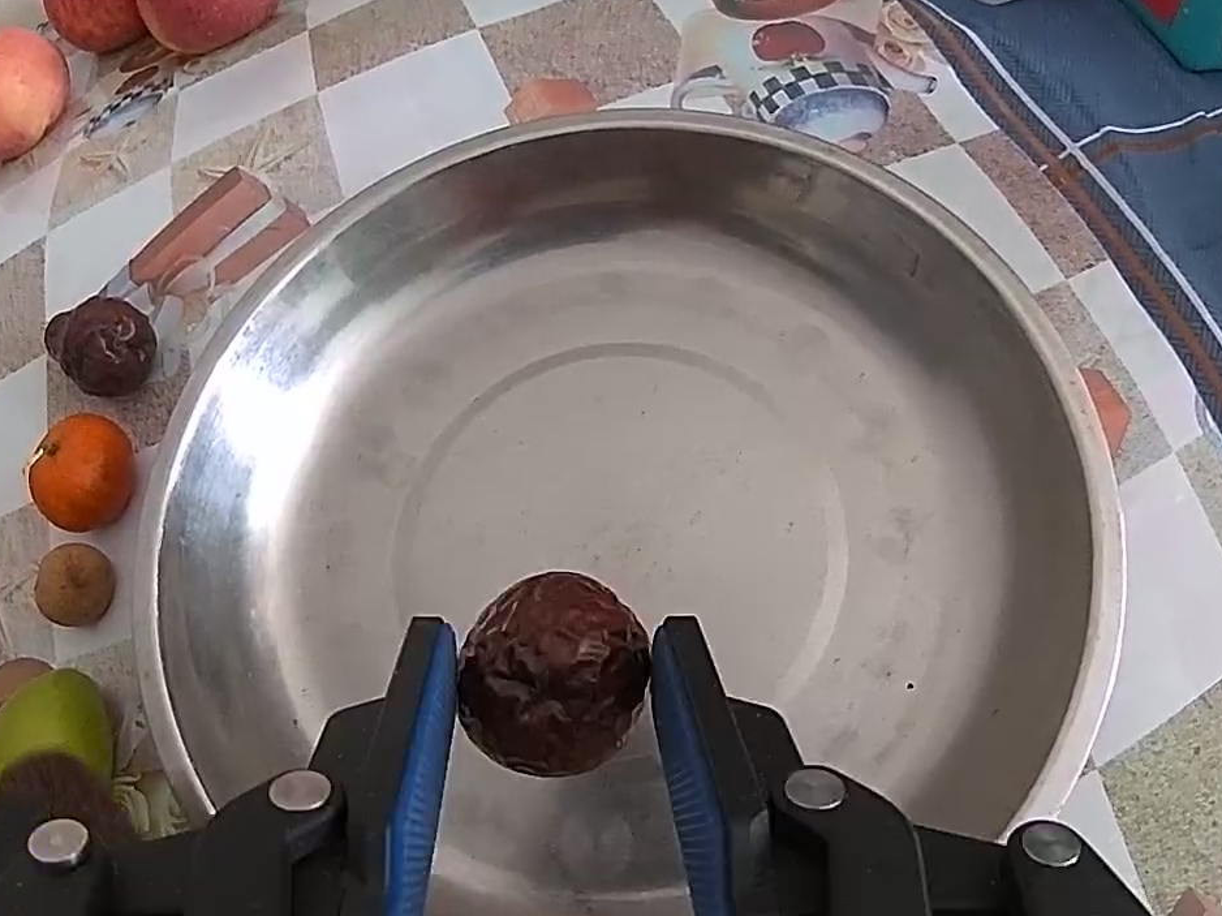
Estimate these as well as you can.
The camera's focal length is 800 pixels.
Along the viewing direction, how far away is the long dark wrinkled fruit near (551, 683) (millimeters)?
around 114 mm

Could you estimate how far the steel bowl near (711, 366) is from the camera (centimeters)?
around 21.0 cm

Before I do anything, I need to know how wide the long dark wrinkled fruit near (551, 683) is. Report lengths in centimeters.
around 2.9 cm

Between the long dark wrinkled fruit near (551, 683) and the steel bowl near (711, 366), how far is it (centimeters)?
around 11.9 cm

